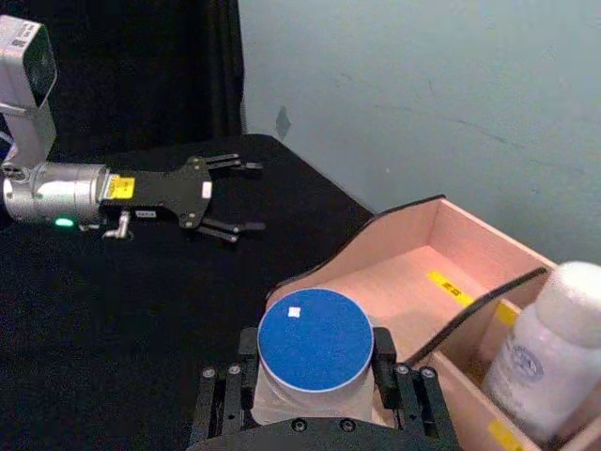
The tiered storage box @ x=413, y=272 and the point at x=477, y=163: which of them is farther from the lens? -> the point at x=477, y=163
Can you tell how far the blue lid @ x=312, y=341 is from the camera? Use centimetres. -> 14.7 cm
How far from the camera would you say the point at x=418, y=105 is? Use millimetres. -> 460 mm
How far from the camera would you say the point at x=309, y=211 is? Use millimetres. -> 591 mm
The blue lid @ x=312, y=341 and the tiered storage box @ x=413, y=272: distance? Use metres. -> 0.220 m
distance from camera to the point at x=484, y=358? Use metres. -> 0.281 m
